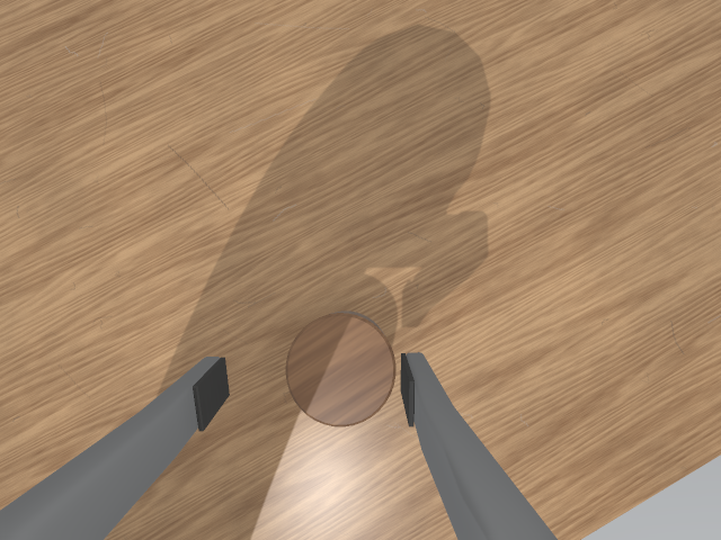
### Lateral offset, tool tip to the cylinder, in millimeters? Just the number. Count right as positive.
10

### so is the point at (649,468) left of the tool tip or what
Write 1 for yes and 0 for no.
0

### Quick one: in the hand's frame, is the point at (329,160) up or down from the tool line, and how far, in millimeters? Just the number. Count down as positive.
-89

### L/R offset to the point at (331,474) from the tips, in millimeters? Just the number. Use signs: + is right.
4

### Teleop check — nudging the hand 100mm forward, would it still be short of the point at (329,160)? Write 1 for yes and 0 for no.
0

